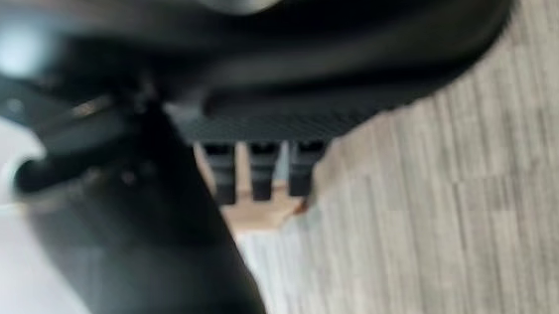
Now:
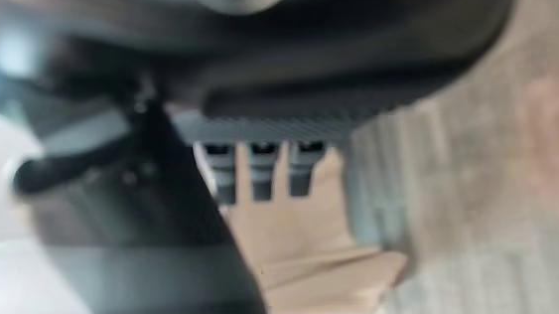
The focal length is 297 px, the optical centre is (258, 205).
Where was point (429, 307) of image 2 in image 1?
[325, 225]
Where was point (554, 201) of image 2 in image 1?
[389, 135]
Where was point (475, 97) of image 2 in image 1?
hidden
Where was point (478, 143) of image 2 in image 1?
hidden
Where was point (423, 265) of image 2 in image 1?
[321, 194]
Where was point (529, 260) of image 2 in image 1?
[377, 179]
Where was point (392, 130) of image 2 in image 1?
hidden
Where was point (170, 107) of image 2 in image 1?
on the gripper
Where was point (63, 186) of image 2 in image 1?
on the gripper
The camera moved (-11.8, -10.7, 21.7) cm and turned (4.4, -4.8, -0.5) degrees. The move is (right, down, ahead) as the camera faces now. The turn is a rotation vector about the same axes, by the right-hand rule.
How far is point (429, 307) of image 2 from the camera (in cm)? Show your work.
Same point in image 1: (325, 225)
Lens distortion: small
Without the rotation = (325, 225) rotated by (-4.4, 4.8, 0.5) degrees = (352, 250)
Shift in x = 352 - 429 = -77 px
Pixels from centre = 352 - 258 = 94 px
Depth = (focal length * move right - pixels from centre * move ahead) / shift = (297 * (-11.8) - 94 * 21.7) / (-77) = (-3504.6 - 2039.8) / (-77) = -5544.4 / (-77) = 72.0 cm
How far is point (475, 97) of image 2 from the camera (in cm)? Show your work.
Same point in image 1: hidden, so can't triangulate
Depth by eye ≈ 59.8 cm
